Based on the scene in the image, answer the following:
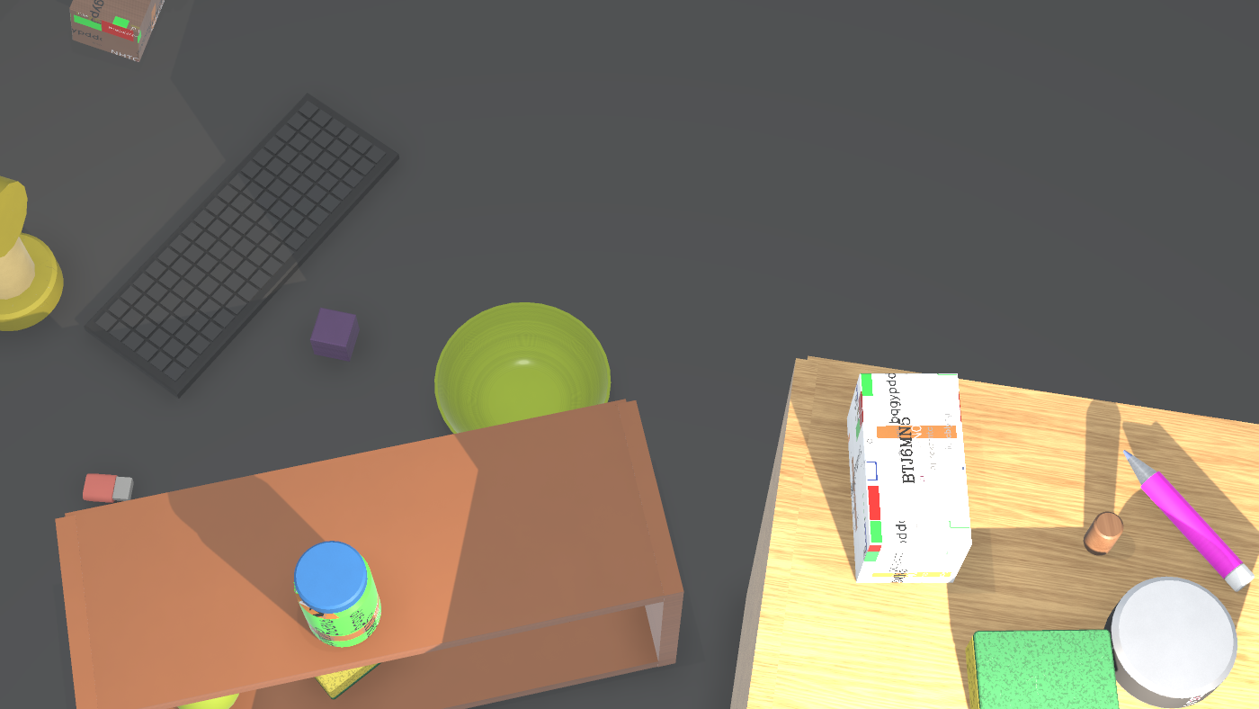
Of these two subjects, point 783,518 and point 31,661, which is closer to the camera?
point 783,518

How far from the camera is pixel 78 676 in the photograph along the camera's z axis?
66.65 inches

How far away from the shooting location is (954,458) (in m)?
1.339

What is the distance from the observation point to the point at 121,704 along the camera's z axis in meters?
1.684

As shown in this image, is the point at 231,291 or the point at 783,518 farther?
the point at 231,291

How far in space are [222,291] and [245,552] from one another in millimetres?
423

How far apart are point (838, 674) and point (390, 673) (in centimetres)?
66.8

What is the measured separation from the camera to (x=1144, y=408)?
4.739ft

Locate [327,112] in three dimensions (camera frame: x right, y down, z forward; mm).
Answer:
(-331, -265, 2176)

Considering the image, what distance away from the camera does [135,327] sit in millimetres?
2063

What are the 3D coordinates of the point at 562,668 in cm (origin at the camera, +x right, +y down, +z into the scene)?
(-6.4, 30.2, 191.0)

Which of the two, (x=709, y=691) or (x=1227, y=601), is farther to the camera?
(x=709, y=691)

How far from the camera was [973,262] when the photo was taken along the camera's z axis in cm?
212.3

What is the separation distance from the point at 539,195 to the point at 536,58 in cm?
17.7

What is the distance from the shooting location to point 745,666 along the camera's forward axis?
1.550 metres

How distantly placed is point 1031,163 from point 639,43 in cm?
45.6

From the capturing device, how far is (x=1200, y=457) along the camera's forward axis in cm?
142.9
